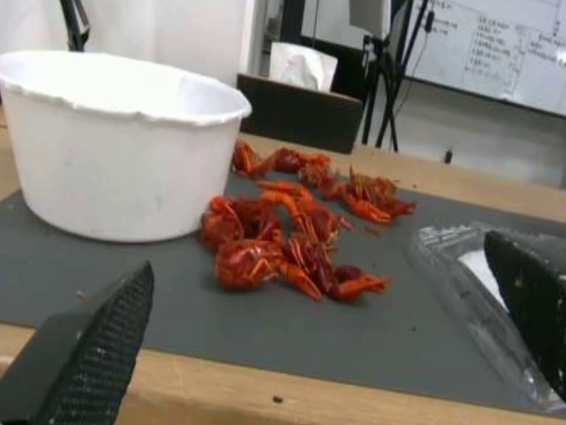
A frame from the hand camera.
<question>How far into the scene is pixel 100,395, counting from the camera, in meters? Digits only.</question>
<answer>0.085</answer>
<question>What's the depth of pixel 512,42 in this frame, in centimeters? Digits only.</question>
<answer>258.1</answer>
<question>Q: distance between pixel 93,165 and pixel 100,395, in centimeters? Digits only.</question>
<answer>24.6</answer>
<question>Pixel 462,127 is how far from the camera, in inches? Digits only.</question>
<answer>118.7</answer>
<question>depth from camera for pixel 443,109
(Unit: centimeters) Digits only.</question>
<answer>296.9</answer>
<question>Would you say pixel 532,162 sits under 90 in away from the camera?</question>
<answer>no</answer>
